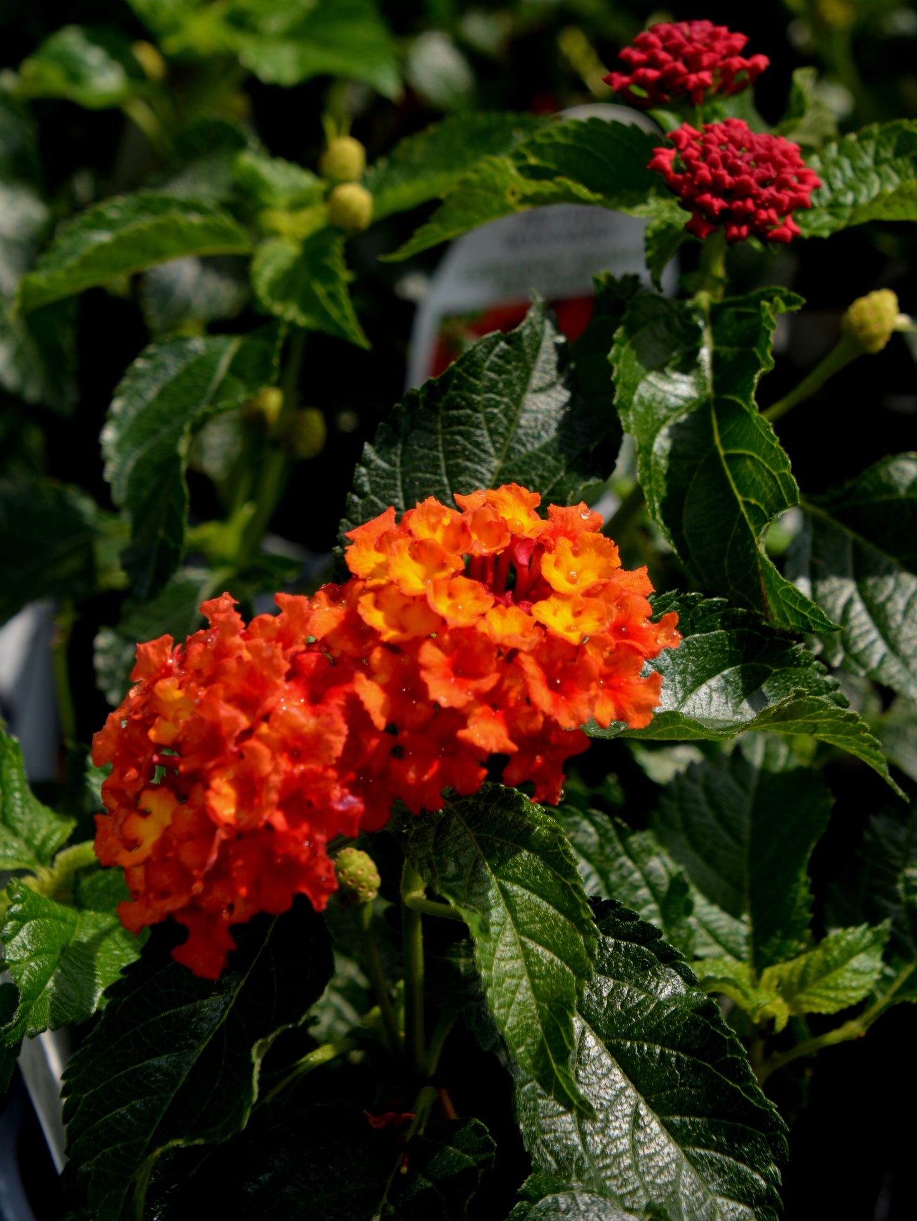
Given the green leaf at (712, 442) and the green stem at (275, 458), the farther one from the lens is the green stem.
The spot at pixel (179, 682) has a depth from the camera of 192mm.
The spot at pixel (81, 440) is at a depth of 395mm.
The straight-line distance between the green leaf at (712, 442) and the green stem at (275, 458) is 110mm.
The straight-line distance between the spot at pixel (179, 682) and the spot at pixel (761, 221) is 100mm.
